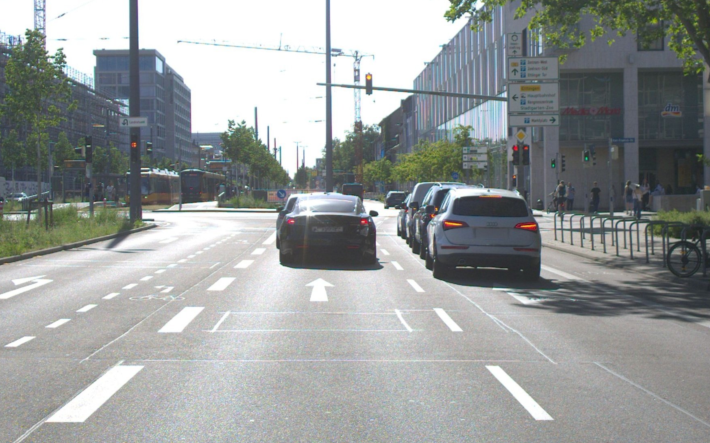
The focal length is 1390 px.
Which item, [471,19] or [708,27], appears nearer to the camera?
[471,19]

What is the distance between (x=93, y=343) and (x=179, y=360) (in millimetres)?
1532

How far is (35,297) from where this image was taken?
1911 cm

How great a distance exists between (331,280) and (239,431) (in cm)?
1468

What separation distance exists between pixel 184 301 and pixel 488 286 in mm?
5788

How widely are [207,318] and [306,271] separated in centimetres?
958

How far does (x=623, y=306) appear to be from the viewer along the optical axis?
63.7 ft

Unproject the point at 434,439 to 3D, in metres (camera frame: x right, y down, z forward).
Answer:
(0.50, 1.35, 8.69)

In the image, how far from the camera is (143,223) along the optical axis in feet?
155

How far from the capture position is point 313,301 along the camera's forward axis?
62.6 ft

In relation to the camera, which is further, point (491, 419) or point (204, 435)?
point (491, 419)

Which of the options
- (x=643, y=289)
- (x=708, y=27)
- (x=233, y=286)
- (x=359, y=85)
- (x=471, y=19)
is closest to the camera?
(x=233, y=286)

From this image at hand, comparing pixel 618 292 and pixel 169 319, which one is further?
pixel 618 292

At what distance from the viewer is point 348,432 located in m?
8.80

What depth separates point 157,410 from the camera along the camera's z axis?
376 inches

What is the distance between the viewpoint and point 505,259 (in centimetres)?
2417

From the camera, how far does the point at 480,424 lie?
923 cm

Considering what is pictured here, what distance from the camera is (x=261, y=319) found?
16651 millimetres

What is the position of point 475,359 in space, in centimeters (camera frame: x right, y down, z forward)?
(111, 126, 1287)

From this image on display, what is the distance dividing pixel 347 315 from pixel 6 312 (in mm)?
4179

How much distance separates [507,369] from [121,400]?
3.57 metres

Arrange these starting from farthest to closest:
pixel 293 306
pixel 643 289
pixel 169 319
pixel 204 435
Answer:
1. pixel 643 289
2. pixel 293 306
3. pixel 169 319
4. pixel 204 435

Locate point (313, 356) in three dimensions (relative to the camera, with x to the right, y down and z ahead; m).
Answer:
(-0.39, 1.25, 12.90)
